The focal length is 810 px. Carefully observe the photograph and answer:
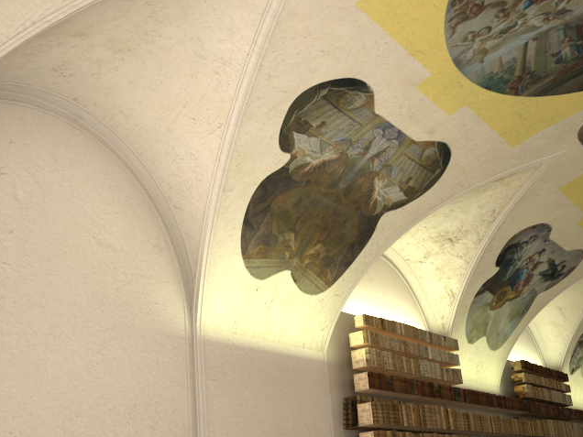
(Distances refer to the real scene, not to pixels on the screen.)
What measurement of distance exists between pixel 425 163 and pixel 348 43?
350 cm

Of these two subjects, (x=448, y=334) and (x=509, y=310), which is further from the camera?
(x=509, y=310)

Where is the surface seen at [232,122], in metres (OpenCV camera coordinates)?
(-0.72, -1.19, 10.11)

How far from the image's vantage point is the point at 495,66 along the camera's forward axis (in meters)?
11.4

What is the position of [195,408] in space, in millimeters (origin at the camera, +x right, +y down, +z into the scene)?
(-1225, 2442, 10575)

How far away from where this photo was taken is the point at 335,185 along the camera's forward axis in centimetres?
1209

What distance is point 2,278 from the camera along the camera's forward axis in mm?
8711

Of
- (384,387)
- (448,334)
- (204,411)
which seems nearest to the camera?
(204,411)

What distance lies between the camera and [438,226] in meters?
15.8

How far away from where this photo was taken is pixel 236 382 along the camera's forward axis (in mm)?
11259

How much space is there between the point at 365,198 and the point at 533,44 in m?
3.47

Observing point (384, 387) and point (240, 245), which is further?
point (384, 387)

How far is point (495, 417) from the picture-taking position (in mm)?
17339

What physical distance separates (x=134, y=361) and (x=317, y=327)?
3980 mm

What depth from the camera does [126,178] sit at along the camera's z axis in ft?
35.1

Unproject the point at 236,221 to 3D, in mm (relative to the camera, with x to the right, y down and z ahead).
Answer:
(-731, 38, 11085)

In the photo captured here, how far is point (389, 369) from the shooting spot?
13924 millimetres

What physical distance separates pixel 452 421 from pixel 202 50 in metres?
9.28

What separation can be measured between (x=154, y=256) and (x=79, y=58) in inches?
109

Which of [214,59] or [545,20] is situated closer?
[214,59]

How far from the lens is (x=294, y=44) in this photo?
9679 millimetres

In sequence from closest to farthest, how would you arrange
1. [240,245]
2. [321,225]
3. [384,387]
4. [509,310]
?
[240,245] < [321,225] < [384,387] < [509,310]

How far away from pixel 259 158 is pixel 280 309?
8.76 ft
